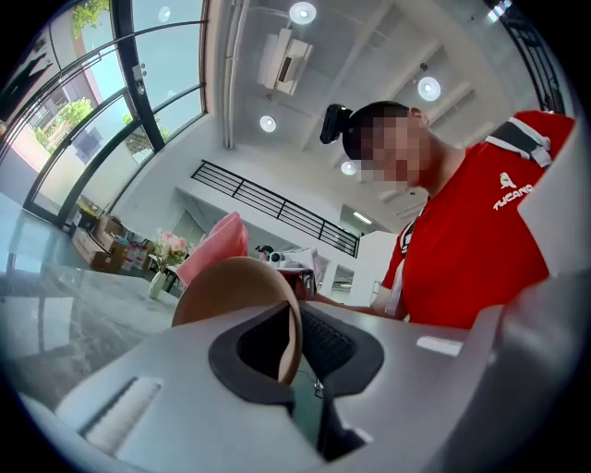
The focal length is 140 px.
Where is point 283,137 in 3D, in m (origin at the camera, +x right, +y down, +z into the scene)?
(-0.312, -3.669, 4.704)

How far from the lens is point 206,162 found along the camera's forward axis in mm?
3829

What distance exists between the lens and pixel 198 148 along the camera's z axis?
3285mm

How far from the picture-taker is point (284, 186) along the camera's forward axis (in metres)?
4.584

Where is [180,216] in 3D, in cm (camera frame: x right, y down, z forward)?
(-379.1, -56.9, 403.5)

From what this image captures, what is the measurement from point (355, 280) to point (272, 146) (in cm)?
565.8

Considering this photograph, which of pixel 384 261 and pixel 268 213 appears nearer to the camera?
pixel 384 261

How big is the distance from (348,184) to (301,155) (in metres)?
2.328

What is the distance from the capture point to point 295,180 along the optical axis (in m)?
4.790

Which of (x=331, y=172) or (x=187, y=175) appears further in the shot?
(x=331, y=172)

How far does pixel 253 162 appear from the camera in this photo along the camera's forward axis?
4.469 m

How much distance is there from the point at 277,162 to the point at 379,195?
16.153 ft

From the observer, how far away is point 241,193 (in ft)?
13.347

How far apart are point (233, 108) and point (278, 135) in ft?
6.524

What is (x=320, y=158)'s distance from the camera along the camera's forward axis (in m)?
5.271

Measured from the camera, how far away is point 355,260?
4.505 m

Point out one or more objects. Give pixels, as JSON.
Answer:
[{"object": "bowl", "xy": [236, 290]}, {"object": "pink cloth", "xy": [215, 245]}]

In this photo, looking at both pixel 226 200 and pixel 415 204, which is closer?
pixel 226 200
